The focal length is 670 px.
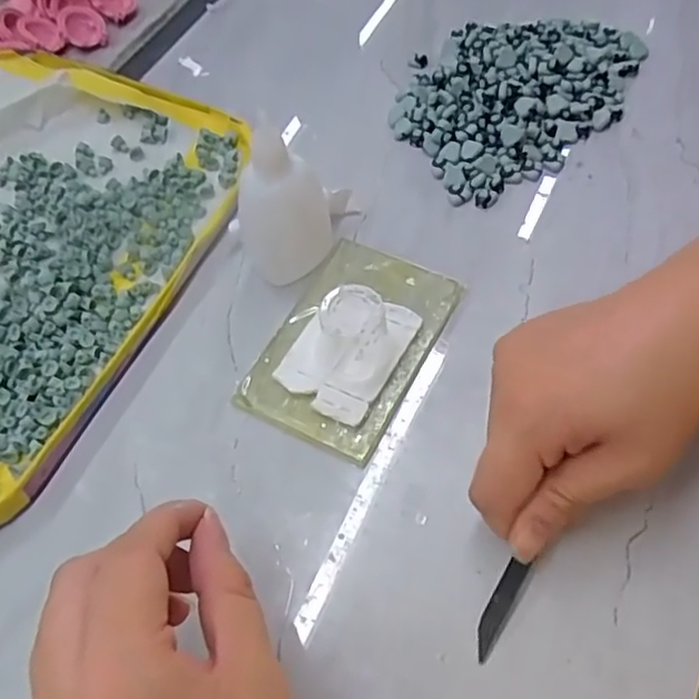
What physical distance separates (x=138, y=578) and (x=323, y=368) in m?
0.14

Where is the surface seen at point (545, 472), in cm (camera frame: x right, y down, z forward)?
(7.1, 4.4, 24.1)

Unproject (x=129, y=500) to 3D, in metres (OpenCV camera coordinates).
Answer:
(-0.096, 0.066, 0.291)

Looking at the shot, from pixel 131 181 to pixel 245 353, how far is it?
0.13m

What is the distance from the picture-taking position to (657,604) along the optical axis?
253 millimetres

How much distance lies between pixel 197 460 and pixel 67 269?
0.412 ft

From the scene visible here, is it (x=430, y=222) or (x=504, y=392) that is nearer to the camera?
(x=504, y=392)

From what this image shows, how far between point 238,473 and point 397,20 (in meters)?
0.33

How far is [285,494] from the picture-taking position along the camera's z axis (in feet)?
0.94

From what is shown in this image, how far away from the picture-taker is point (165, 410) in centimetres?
31.3

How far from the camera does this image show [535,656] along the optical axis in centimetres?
24.7

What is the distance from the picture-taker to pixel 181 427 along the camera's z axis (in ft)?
1.01

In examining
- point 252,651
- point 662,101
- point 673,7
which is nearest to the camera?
point 252,651

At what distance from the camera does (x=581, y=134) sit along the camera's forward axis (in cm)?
38.2

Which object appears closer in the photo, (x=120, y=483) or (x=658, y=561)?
(x=658, y=561)

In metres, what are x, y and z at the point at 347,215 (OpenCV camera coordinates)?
(-0.001, -0.073, 0.365)

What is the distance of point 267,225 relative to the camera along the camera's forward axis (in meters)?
0.31

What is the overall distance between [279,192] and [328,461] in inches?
4.82

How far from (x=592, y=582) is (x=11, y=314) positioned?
0.29 meters

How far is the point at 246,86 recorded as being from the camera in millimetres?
418

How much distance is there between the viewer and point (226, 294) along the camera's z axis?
344 mm

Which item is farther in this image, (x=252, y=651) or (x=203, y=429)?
(x=203, y=429)

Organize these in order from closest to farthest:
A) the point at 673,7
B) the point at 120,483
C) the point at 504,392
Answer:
the point at 504,392 → the point at 120,483 → the point at 673,7
